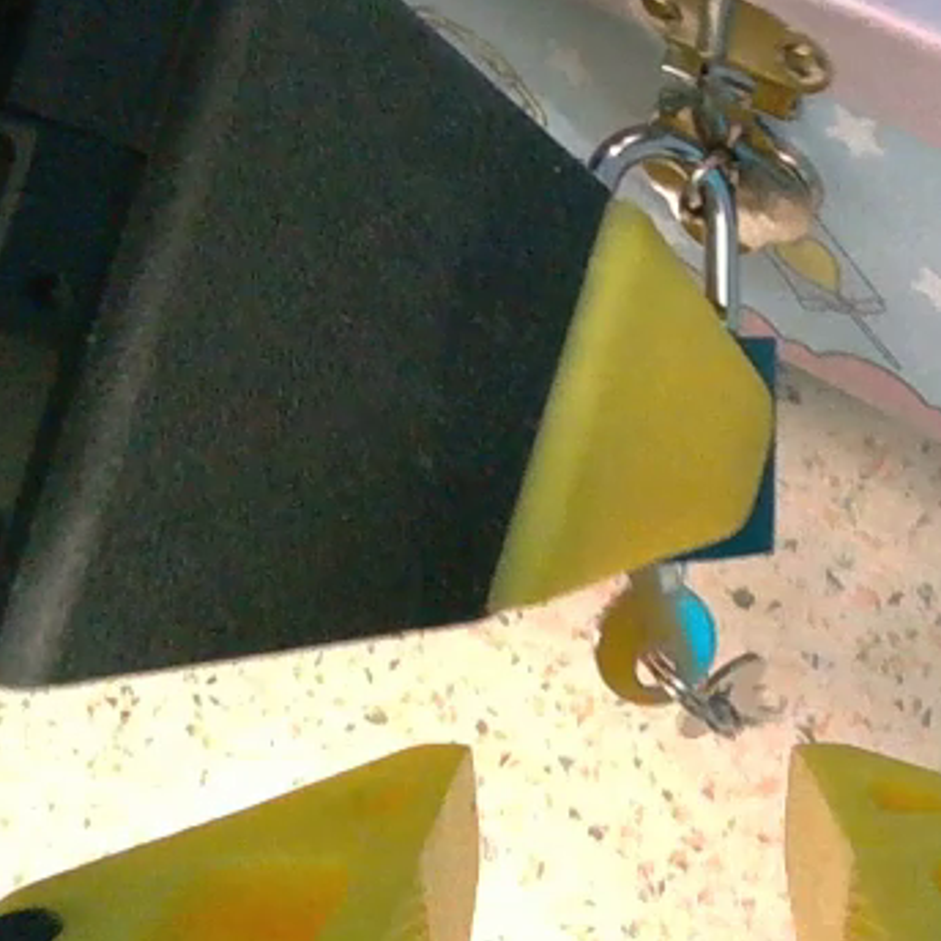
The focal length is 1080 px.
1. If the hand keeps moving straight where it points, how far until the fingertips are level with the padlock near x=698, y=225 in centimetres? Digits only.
5.3
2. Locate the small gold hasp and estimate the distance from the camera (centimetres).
x=734, y=31, 10.4 centimetres
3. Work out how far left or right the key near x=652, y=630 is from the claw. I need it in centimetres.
right by 0.3
